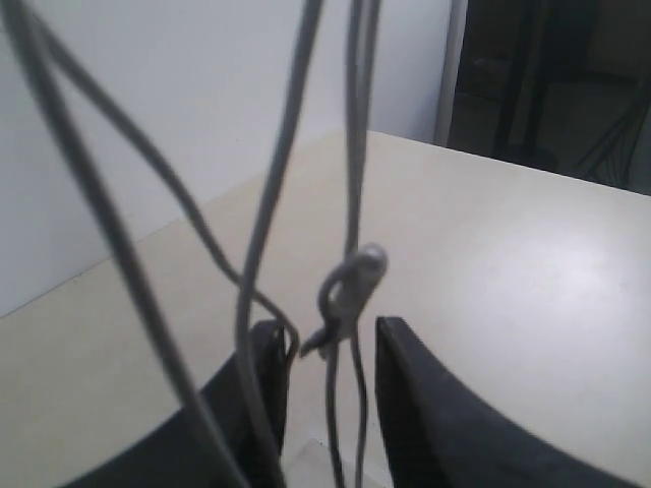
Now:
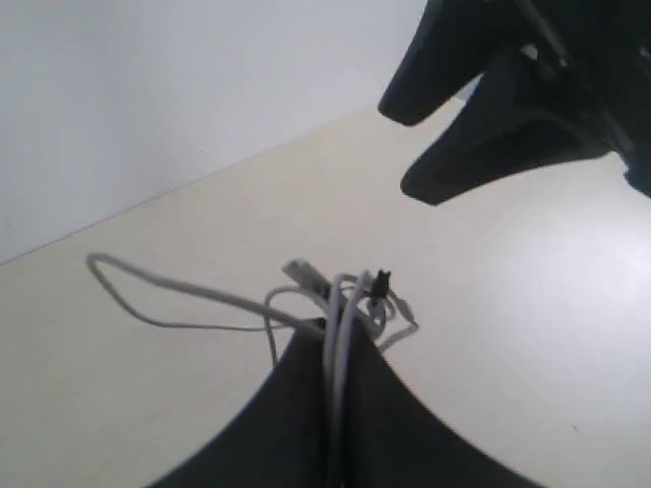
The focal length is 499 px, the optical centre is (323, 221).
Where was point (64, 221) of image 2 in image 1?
out of view
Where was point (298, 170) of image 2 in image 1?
[238, 222]
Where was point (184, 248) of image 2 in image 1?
[123, 319]
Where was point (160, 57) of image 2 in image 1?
[79, 126]
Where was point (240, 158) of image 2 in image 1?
[177, 217]
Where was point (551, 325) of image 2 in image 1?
[502, 345]
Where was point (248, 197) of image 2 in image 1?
[188, 256]
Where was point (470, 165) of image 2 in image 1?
moved
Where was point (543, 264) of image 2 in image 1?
[486, 285]
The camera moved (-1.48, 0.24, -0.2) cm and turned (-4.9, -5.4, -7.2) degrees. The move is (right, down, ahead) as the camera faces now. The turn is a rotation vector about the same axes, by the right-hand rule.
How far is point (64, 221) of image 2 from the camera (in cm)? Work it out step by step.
In image 1: out of view, so can't triangulate
Depth by eye ≈ 58.3 cm
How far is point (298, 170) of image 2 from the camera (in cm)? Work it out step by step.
In image 1: (238, 222)
Lens distortion: small
With the camera's turn undone = (238, 222) rotated by (4.9, 5.4, 7.2) degrees = (289, 172)
Disparity in x = 289 − 298 = -9 px, too small to triangulate
Depth by eye ≈ 74.9 cm
